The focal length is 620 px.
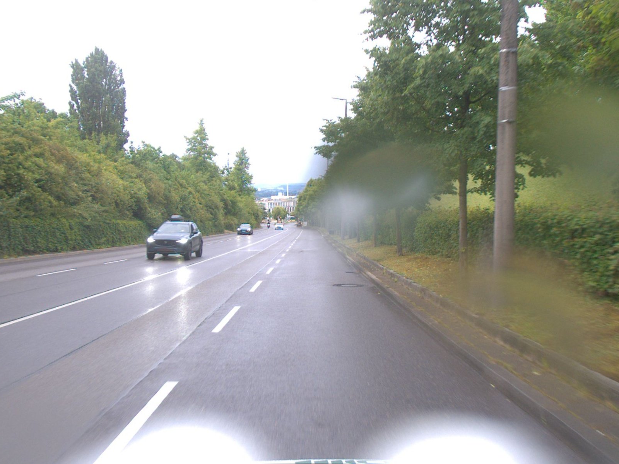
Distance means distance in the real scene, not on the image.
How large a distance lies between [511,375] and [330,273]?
15.6 m

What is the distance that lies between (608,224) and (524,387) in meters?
3.49

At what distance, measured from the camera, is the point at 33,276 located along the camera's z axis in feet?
59.9

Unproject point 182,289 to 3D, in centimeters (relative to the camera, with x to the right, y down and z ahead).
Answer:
(-313, 136, 1545)

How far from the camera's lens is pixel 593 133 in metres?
14.7

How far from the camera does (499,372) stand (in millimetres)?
6415

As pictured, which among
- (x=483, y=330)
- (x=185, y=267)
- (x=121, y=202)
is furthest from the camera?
(x=121, y=202)

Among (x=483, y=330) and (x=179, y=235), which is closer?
(x=483, y=330)

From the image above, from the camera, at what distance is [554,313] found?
26.8 feet

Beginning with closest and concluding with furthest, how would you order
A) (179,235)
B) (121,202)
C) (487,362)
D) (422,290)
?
(487,362)
(422,290)
(179,235)
(121,202)

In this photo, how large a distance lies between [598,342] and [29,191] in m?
25.4

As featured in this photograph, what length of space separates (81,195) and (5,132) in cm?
537

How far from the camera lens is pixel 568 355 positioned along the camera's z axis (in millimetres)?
5974

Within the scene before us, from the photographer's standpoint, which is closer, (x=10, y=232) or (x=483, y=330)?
(x=483, y=330)

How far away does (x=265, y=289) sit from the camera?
16002 millimetres

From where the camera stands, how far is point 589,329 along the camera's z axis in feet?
23.0

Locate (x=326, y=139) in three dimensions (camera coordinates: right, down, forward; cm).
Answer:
(64, -323, 2295)

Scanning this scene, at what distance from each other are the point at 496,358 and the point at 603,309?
188cm

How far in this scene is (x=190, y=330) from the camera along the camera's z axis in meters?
9.42

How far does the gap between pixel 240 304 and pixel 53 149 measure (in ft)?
77.2

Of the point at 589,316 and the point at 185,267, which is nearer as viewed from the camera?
the point at 589,316

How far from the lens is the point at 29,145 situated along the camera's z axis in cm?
2960

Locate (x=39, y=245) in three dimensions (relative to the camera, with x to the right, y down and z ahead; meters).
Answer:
(-11.64, 0.54, 27.00)
